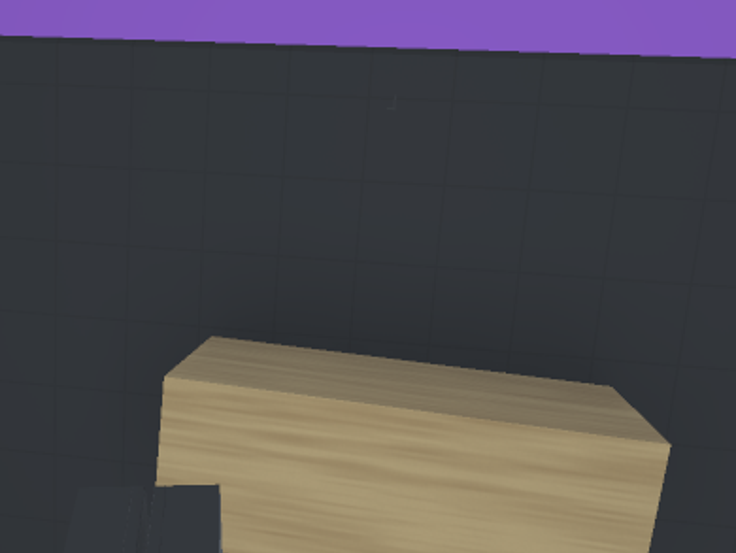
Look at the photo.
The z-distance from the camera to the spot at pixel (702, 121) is 240 mm.
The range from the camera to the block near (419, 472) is 197 mm.
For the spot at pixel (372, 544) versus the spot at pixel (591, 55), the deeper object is the spot at pixel (591, 55).
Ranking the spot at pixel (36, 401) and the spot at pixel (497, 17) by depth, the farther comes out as the spot at pixel (497, 17).
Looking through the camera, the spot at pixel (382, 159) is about 243 mm away.
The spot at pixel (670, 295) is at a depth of 245 mm.
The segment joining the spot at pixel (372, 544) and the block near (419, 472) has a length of 21 mm.
